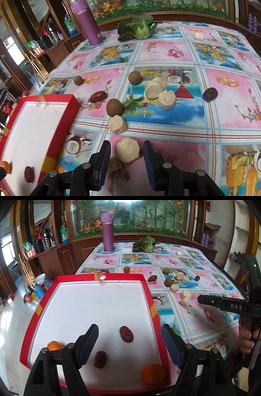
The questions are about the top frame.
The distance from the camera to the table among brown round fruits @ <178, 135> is 0.13 meters.
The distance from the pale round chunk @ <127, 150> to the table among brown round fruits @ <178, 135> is 0.06 meters.
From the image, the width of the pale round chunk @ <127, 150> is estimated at 0.03 meters.
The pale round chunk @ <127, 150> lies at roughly 0.12 meters from the camera.
